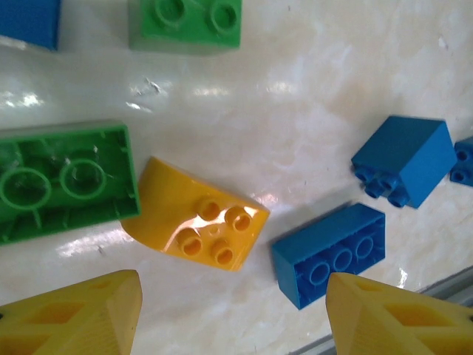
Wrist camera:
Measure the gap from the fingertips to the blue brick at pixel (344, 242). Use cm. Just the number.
8.9

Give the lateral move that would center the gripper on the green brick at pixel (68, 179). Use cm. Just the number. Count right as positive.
-5.3

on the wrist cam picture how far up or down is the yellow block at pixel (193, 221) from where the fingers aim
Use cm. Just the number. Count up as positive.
0.6

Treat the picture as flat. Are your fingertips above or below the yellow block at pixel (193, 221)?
below

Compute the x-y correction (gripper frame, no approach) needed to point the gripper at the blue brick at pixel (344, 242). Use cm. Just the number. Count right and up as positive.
(6.0, -2.8)

